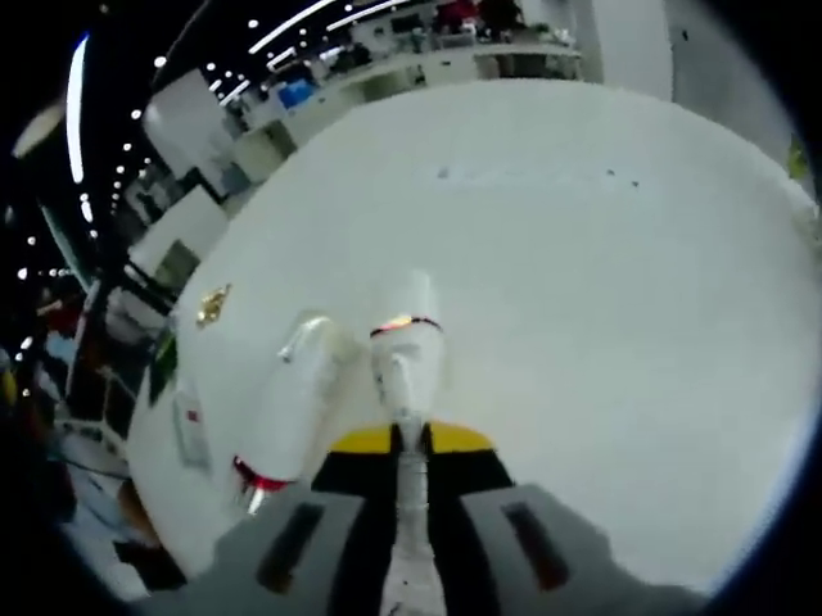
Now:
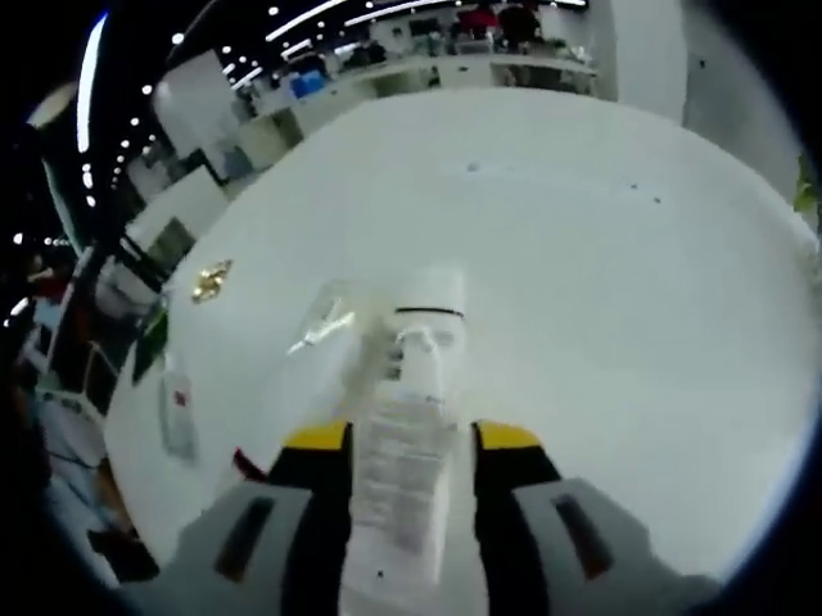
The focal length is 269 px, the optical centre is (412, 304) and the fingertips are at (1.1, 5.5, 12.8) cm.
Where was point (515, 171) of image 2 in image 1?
[490, 171]
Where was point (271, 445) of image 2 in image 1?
[271, 453]
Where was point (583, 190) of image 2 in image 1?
[560, 184]
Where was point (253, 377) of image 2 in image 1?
[254, 392]
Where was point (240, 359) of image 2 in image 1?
[242, 377]
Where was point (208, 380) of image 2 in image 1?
[217, 398]
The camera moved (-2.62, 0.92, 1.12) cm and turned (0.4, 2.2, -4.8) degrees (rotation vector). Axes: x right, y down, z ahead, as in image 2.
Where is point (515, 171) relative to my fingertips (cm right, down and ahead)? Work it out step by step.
Same point in image 1: (490, 171)
Lens distortion: too large to triangulate
Depth ≈ 26.3 cm
Right of the camera ≈ 11.7 cm
Down from the camera ≈ -15.2 cm
Offset = (right, down, depth) − fingertips = (11.7, -15.2, 26.3) − (1.1, 5.5, 12.8) = (10.6, -20.7, 13.5) cm
Between the fingers? no
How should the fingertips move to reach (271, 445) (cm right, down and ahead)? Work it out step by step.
Same point in image 1: (271, 453)
Lens distortion: too large to triangulate
Depth ≈ 14.8 cm
Right of the camera ≈ -9.7 cm
Down from the camera ≈ 9.8 cm
Offset = (right, down, depth) − fingertips = (-9.7, 9.8, 14.8) − (1.1, 5.5, 12.8) = (-10.8, 4.3, 2.0) cm
Between the fingers? no
